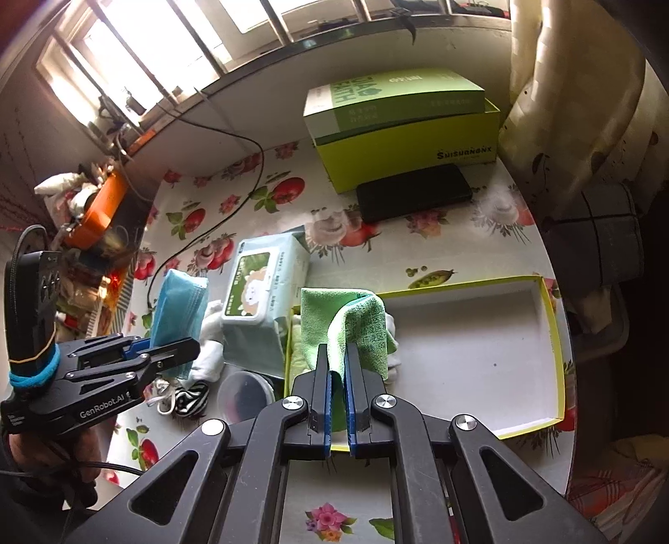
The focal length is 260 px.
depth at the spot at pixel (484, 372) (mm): 217
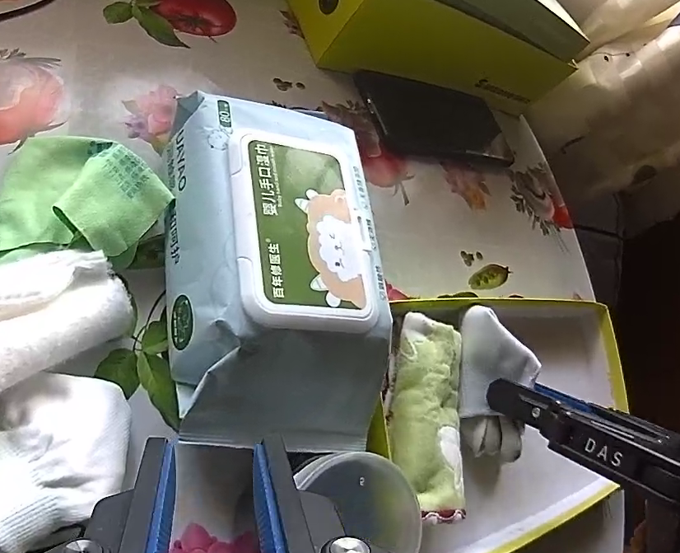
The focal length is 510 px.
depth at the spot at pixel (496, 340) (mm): 277
